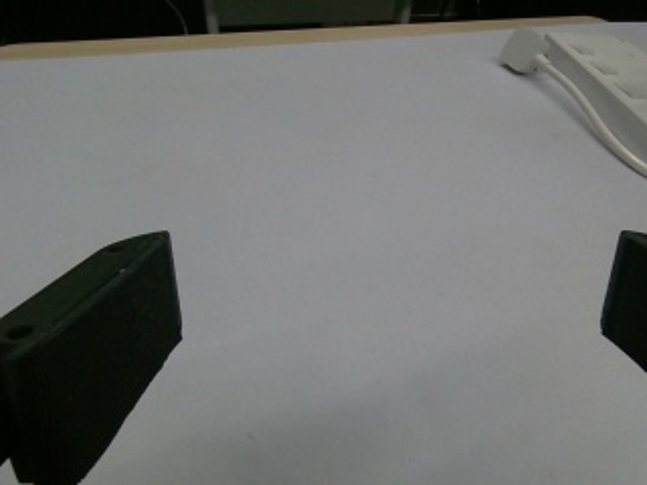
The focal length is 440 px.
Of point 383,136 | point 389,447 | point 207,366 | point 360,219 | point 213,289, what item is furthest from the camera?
point 383,136

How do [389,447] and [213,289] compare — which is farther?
[213,289]

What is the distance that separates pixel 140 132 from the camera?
0.298 m

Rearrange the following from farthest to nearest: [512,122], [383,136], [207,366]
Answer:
[512,122] → [383,136] → [207,366]

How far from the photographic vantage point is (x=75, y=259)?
0.713 feet

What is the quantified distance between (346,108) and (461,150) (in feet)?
0.311

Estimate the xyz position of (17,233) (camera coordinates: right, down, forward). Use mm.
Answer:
(-151, -5, 231)

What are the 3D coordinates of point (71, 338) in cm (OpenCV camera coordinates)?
(-3.6, 1.4, 6.5)

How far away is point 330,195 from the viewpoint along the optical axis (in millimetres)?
258

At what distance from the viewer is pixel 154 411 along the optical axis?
0.165 m

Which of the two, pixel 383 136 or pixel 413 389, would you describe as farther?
pixel 383 136

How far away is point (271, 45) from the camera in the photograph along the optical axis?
0.421 metres

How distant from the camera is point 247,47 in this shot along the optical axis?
16.33 inches

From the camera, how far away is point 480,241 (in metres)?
0.233

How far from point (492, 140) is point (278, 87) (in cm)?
17.3

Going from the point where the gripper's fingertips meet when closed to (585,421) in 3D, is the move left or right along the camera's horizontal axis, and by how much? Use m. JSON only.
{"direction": "right", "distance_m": 0.083}

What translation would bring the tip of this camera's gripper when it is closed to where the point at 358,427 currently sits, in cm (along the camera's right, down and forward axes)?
(-0.7, 6.6, 5.0)

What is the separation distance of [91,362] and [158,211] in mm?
184

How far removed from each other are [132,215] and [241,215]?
0.056 metres

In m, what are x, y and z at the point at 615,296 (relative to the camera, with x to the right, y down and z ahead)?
(0.061, 0.011, 0.087)

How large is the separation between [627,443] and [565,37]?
16.17 inches

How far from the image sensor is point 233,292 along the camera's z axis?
205 mm

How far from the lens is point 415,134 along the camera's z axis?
12.33 inches

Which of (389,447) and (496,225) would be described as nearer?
(389,447)

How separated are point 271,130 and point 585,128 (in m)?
0.249

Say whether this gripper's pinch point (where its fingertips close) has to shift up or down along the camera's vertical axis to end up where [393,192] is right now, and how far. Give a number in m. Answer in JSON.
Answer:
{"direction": "up", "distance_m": 0.032}

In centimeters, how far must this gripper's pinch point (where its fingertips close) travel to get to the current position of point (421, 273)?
10.9
